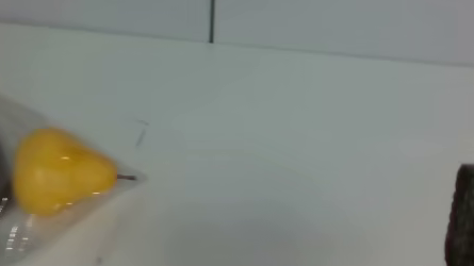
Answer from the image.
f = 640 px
Question: need width of the pear at 59,171
Answer: 7.4 cm

Question: Guess how far the pear at 59,171 is from the lens.
Answer: 54.1 cm

